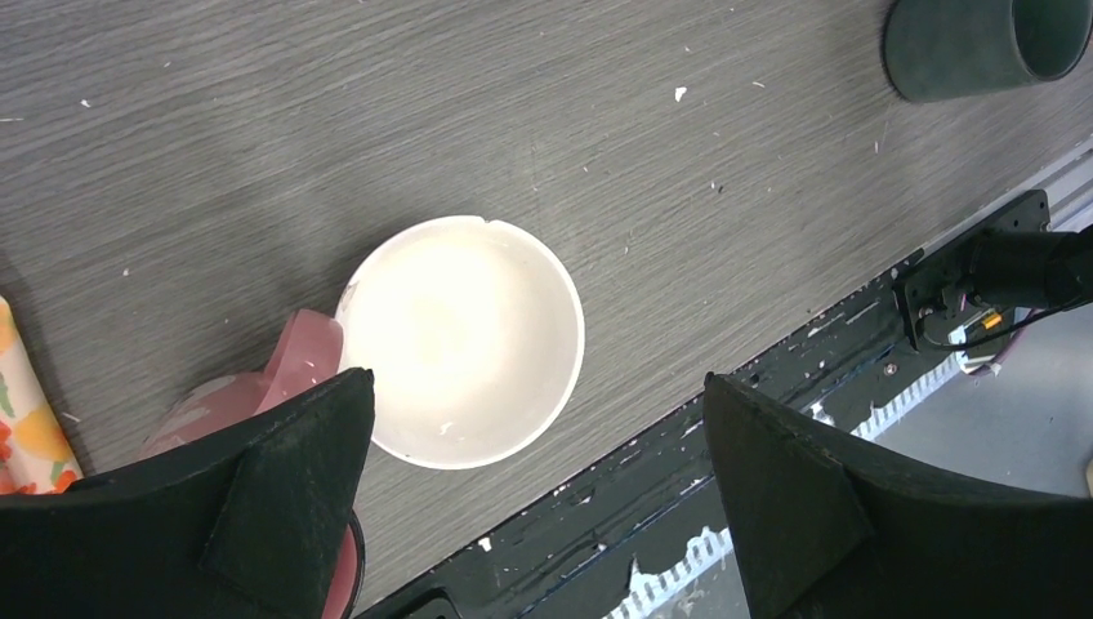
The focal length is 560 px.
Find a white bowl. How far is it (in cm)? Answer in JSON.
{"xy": [460, 319], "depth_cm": 30.3}
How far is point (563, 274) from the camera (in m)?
0.263
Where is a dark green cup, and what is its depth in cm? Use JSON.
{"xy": [966, 45], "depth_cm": 35.8}
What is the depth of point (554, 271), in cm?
26.2
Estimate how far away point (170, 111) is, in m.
0.247
